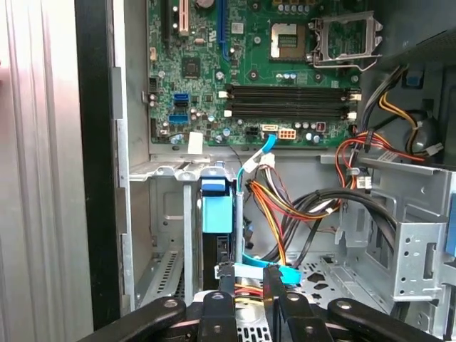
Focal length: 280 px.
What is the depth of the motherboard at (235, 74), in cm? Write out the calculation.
Actual size ≈ 24.4 cm
Edge pixels: (149, 74), (359, 74)
Size in pixels = 359 − 149 = 210 px
Distance from the camera = focal length × actual size / size in pixels = 280 × 24.4 / 210 = 32.5 cm
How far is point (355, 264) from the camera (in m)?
0.340
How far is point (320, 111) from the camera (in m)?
0.329
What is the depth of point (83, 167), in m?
0.178
